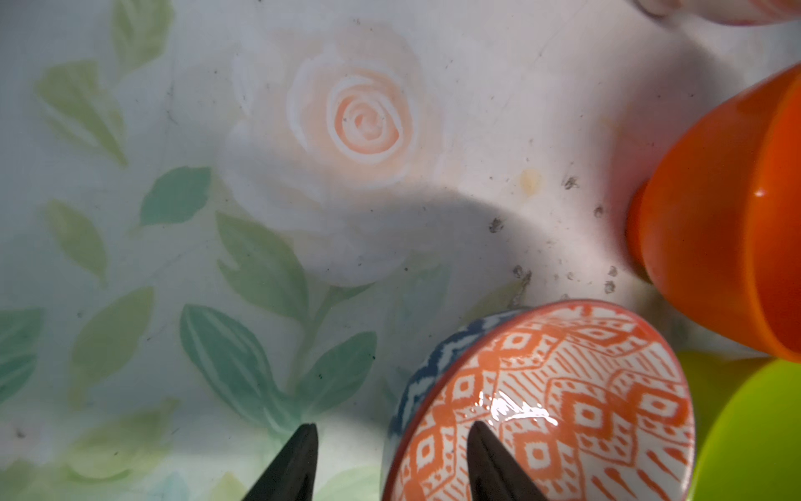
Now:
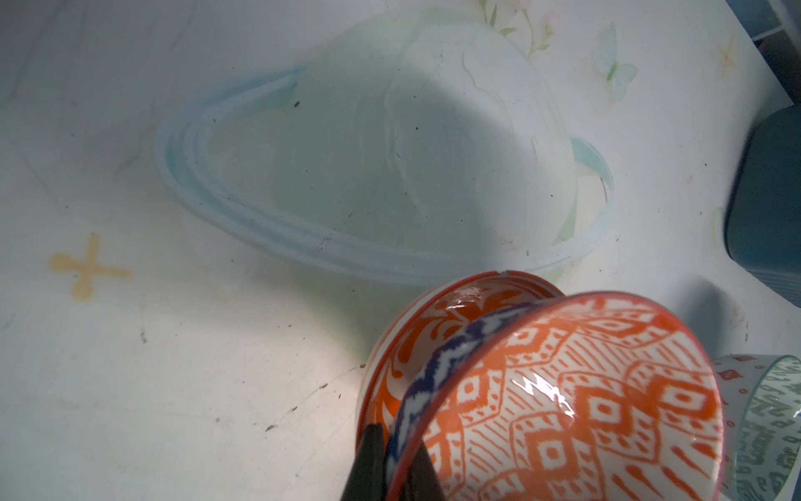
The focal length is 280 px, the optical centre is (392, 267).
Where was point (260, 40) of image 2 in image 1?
out of view
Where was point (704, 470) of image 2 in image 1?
moved
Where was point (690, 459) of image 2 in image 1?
moved
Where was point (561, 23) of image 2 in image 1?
out of view
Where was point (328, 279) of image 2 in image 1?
out of view
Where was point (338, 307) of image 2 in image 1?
out of view
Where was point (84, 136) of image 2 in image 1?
out of view
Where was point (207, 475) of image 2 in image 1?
[465, 20]
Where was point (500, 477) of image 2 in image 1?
out of view
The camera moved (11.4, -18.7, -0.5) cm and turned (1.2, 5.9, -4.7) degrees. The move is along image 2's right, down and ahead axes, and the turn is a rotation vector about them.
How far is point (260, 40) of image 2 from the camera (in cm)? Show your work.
In image 1: out of view, so can't triangulate
Depth by eye ≈ 12.4 cm
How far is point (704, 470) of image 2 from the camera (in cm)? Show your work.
In image 1: it moved, so can't triangulate
Depth by eye ≈ 10.0 cm
